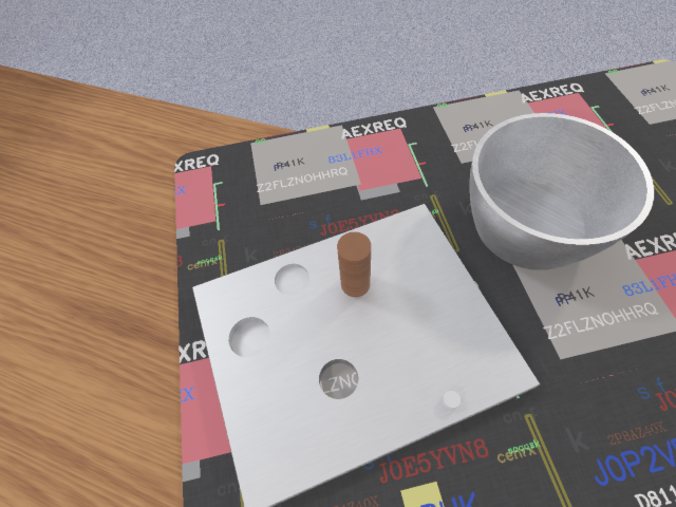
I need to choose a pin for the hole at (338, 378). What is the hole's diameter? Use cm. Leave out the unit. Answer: 2.9
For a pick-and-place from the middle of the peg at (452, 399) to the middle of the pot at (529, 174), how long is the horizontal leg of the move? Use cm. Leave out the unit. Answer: 18.1
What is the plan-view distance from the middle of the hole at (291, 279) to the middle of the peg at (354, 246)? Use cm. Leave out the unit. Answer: 5.3
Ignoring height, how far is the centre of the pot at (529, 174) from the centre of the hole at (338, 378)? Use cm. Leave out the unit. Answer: 22.0
